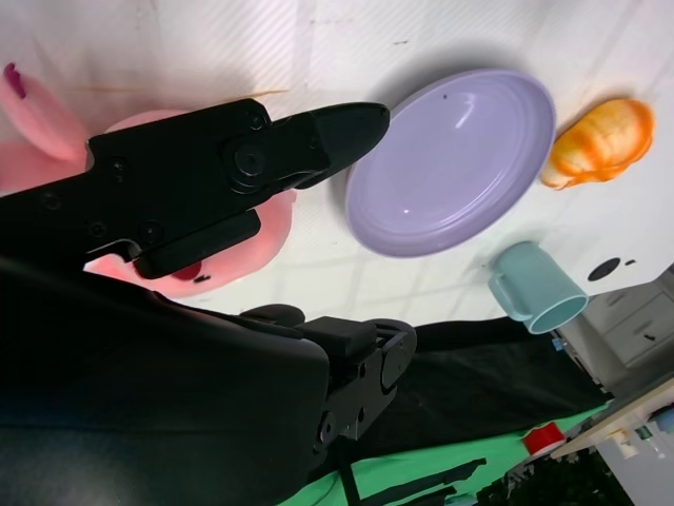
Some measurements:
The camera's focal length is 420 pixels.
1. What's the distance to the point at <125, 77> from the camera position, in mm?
241 mm.
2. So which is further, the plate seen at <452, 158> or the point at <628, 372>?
The point at <628, 372>.
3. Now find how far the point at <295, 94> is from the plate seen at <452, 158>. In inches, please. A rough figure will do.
6 in.
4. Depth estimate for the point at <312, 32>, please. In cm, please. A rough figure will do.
26 cm.
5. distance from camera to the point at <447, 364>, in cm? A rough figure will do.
91 cm.
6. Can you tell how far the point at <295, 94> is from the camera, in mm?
284 mm.
